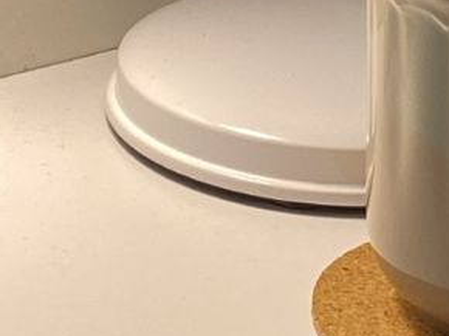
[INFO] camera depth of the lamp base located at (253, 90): 33.8 in
